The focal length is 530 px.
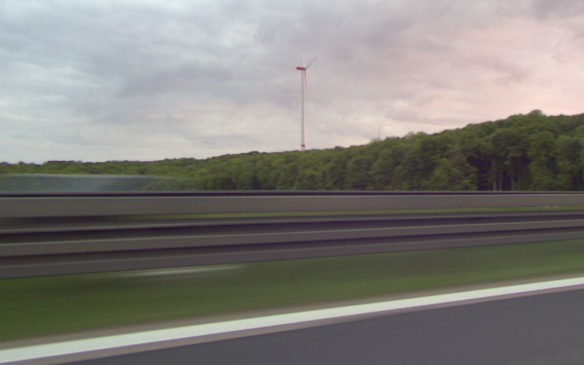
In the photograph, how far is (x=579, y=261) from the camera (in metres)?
8.02

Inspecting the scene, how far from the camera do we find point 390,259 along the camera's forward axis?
7.78 meters

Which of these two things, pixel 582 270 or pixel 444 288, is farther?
pixel 582 270

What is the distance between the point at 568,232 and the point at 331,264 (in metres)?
4.07

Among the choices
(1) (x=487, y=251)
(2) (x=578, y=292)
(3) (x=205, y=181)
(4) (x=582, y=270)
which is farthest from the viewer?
(3) (x=205, y=181)

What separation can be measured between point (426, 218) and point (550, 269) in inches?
114

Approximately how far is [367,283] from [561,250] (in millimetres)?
4202

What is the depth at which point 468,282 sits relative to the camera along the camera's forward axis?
693cm

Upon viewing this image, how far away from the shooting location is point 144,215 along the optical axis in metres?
6.02

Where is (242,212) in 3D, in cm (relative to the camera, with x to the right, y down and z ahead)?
(-56, 34, 643)

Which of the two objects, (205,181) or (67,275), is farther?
(205,181)

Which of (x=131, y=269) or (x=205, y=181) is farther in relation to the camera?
(x=205, y=181)

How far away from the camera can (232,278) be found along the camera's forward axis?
722cm

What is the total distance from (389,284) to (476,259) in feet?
6.81

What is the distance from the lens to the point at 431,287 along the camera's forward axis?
262 inches

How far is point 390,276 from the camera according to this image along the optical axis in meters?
7.06

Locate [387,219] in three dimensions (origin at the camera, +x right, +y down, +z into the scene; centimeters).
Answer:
(170, 63, 936)

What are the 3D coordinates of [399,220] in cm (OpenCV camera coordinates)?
(195, 65, 951)

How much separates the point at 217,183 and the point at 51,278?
8690mm

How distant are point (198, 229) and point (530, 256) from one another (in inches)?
211

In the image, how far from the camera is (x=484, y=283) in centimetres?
696

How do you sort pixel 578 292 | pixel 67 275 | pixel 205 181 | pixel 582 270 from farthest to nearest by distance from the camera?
pixel 205 181 > pixel 582 270 > pixel 578 292 > pixel 67 275

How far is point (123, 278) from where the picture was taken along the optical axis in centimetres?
629
